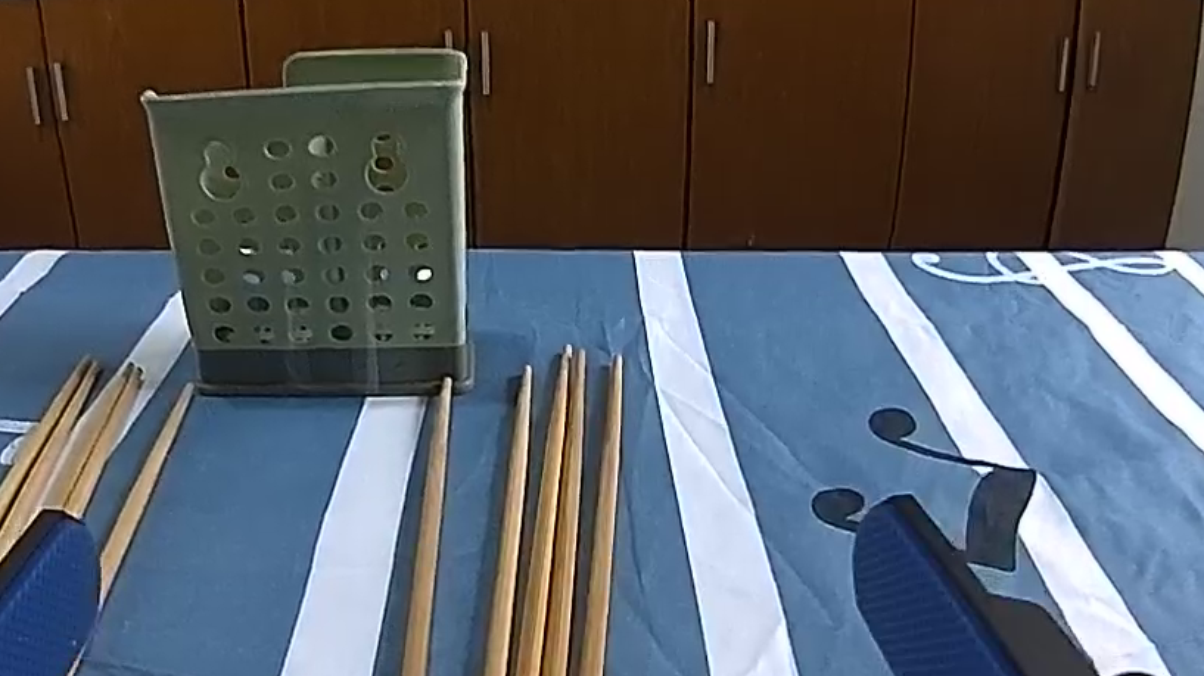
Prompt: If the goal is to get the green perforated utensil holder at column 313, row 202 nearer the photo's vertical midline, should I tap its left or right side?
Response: left

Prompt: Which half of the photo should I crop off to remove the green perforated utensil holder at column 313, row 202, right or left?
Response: left

